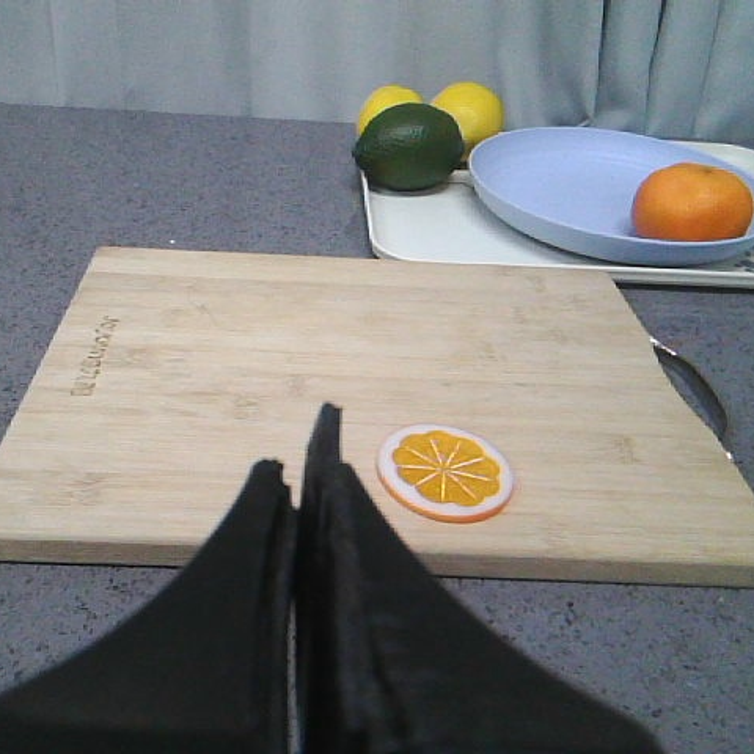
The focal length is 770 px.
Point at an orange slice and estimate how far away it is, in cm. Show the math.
Pixel: (443, 472)
Edge pixels: (379, 451), (510, 495)
Apparent size = sqrt((510 - 379)**2 + (495 - 451)**2) = 138 px
Actual size ~ 5.8 cm
Distance = focal length * actual size / apparent size = 770 * 5.8 / 138 = 32.4 cm
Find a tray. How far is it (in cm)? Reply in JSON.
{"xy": [443, 223], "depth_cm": 58.1}
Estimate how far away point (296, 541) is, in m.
0.118
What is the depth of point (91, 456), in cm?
33.3
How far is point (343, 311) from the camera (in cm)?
44.2
